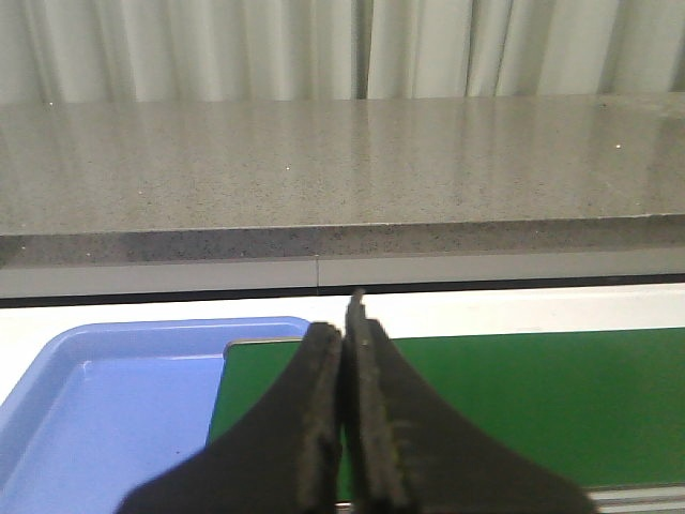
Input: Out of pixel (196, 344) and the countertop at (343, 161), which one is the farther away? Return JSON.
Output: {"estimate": "countertop at (343, 161)"}
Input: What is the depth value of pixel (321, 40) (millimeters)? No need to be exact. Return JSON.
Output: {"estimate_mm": 1133}
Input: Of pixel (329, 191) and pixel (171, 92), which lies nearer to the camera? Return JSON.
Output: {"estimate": "pixel (329, 191)"}
